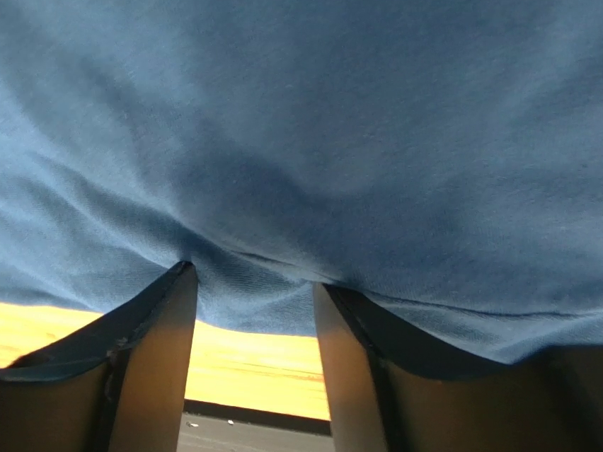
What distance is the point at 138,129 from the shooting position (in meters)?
0.120

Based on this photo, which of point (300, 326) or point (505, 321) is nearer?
point (505, 321)

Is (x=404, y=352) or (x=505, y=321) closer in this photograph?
(x=404, y=352)

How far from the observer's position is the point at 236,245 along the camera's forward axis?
0.139m

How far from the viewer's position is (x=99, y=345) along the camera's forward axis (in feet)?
0.260

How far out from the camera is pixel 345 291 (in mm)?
117

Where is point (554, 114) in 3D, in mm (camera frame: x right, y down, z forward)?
(53, -24, 101)

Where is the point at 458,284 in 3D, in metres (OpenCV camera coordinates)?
(0.045, 0.017, 0.137)

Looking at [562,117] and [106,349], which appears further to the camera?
[562,117]

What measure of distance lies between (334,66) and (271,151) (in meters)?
0.029

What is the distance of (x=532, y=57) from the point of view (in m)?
0.092

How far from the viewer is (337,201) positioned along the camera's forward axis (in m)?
0.127

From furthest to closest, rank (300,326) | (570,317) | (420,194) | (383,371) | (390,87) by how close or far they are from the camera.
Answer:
(300,326) → (570,317) → (420,194) → (390,87) → (383,371)

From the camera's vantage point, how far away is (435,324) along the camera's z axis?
0.152 m

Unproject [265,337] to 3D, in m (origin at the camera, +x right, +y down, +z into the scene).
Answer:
(-0.016, 0.048, 0.198)

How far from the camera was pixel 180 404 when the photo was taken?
121 millimetres

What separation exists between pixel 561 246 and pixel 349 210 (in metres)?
0.056

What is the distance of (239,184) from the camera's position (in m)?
0.127

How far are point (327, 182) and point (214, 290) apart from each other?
0.213 feet

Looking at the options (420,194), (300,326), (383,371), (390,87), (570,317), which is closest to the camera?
(383,371)

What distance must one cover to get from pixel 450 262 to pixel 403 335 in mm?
53

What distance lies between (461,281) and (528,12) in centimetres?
7.5

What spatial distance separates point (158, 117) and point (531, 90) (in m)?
0.087
